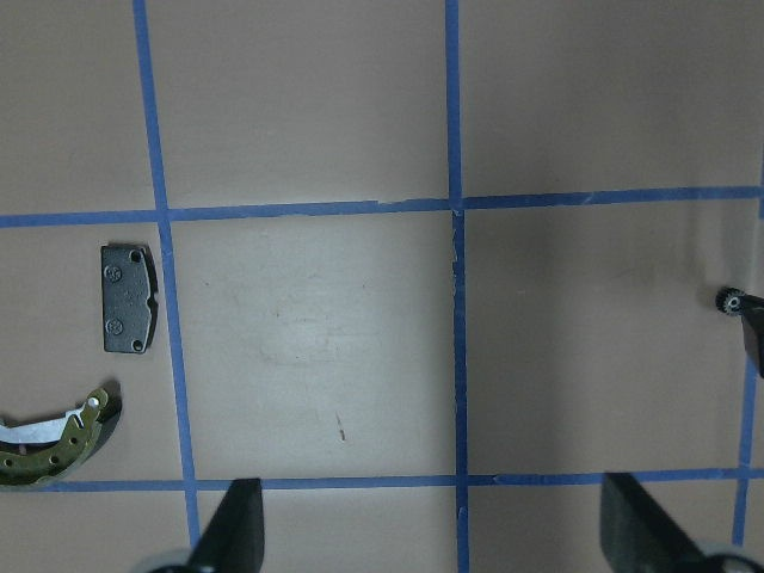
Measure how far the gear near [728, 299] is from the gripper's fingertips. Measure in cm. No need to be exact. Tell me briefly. Looks like 39 cm.
